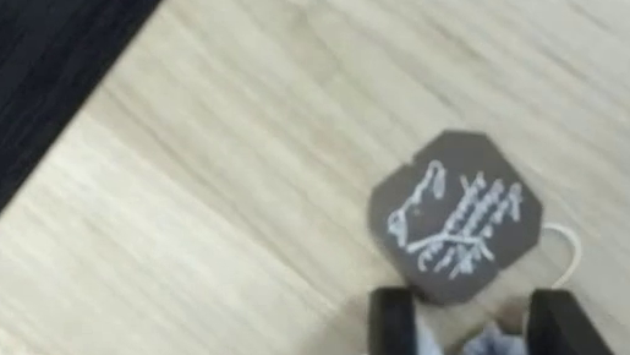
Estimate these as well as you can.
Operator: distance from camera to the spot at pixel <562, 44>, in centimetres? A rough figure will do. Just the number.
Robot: 17
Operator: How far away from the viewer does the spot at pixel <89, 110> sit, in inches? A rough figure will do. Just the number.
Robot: 6
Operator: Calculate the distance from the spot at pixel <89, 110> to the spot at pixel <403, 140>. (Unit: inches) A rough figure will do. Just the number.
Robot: 2
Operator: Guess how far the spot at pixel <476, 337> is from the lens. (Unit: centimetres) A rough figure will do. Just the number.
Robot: 17
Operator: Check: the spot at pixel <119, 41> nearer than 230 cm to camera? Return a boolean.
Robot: true
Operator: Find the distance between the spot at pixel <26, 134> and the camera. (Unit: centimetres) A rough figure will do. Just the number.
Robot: 100
